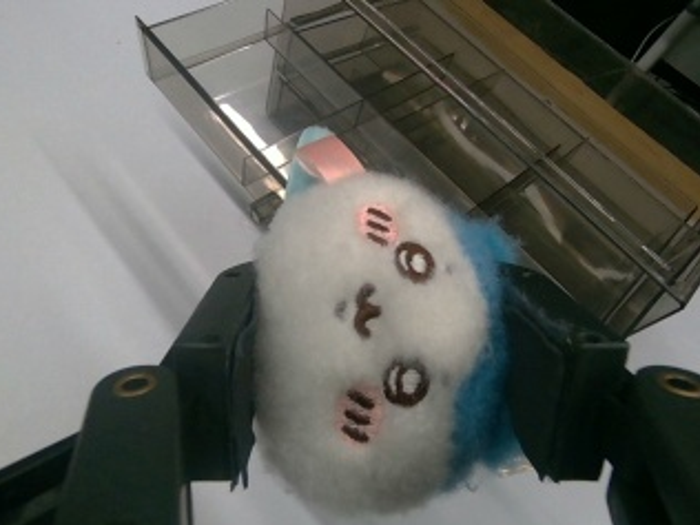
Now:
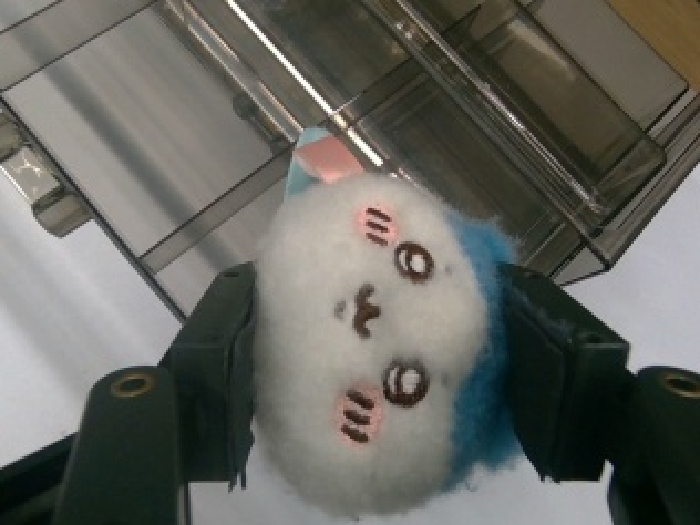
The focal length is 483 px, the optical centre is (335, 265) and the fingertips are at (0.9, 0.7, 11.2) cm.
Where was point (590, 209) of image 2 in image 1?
[662, 267]
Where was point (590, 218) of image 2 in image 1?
[664, 272]
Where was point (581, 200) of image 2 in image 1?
[656, 260]
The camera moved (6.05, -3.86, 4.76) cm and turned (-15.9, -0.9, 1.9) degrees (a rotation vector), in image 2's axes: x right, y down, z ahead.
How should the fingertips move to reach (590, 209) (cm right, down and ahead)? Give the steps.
Match in image 1: (662, 267)
Lens distortion: small
Without the rotation = (662, 267) rotated by (15.9, 0.9, -1.9) degrees = (685, 117)
Parallax in x = 685 − 590 = 95 px
Pixels from centre = 685 − 335 = 350 px
Depth = (focal length × move right − pixels from centre × move ahead) ÷ parallax = (483 × 6.05 − 350 × 4.76) ÷ 95 = (2922.15 − 1666) ÷ 95 = 1256.15 ÷ 95 = 13.2 cm
Right of the camera = (x − centre x) × depth ÷ focal length = (590 − 335) × 13.2 ÷ 483 = 7.0 cm
Down from the camera = (y − centre y) × depth ÷ focal length = (209 − 265) × 13.2 ÷ 483 = -1.5 cm
From the fingertips = (right, down, depth) − fingertips = (7.0, -1.5, 13.2) − (0.9, 0.7, 11.2) = (6.1, -2.2, 2.0) cm
Between the fingers? no
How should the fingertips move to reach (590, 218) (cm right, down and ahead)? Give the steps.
Match in image 1: (664, 272)
Lens distortion: small
Without the rotation = (664, 272) rotated by (15.9, 0.9, -1.9) degrees = (686, 122)
Parallax in x = 686 − 590 = 96 px
Pixels from centre = 686 − 335 = 351 px
Depth = (focal length × move right − pixels from centre × move ahead) ÷ parallax = (483 × 6.05 − 351 × 4.76) ÷ 96 = (2922.15 − 1670.76) ÷ 96 = 1251.39 ÷ 96 = 13.0 cm
Right of the camera = (x − centre x) × depth ÷ focal length = (590 − 335) × 13.0 ÷ 483 = 6.9 cm
Down from the camera = (y − centre y) × depth ÷ focal length = (218 − 265) × 13.0 ÷ 483 = -1.3 cm
From the fingertips = (right, down, depth) − fingertips = (6.9, -1.3, 13.0) − (0.9, 0.7, 11.2) = (6.0, -2.0, 1.8) cm
Between the fingers? no
